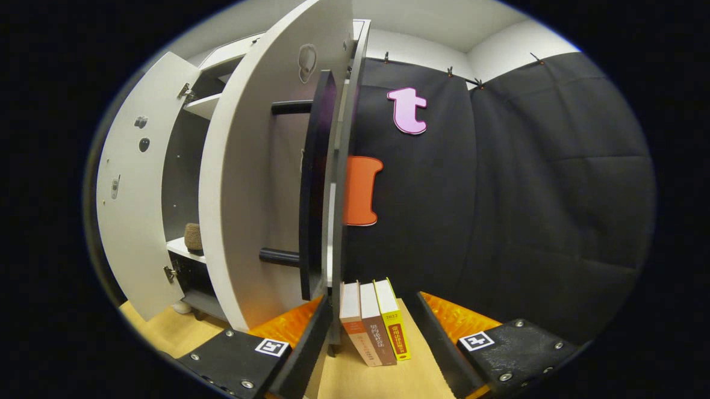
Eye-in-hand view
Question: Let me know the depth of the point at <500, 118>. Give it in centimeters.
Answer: 64.4 centimeters

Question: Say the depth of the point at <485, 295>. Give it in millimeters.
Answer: 647 millimeters

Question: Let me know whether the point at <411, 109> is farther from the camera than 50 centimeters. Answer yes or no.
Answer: yes

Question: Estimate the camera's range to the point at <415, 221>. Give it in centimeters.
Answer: 69.8 centimeters

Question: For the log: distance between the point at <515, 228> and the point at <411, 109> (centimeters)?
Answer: 71.4 centimeters

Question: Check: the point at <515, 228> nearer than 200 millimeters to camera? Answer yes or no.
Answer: no

